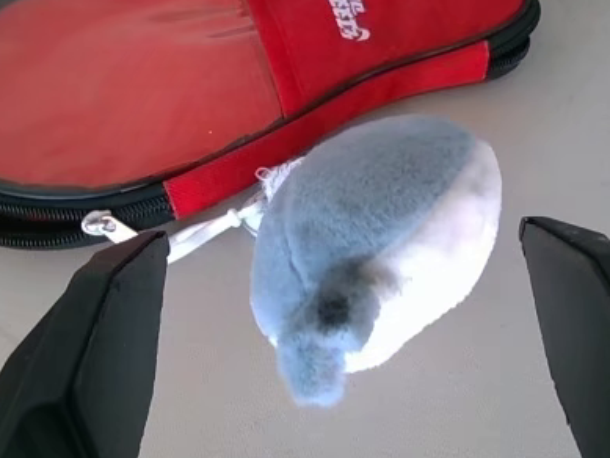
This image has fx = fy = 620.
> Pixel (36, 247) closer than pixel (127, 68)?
Yes.
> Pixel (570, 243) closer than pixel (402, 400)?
Yes.
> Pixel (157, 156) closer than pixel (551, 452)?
No.
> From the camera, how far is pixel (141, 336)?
I'd say 10.8 cm.
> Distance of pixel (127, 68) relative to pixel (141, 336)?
Just about 21.6 cm.
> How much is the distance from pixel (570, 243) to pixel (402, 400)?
I'd say 13.5 cm.
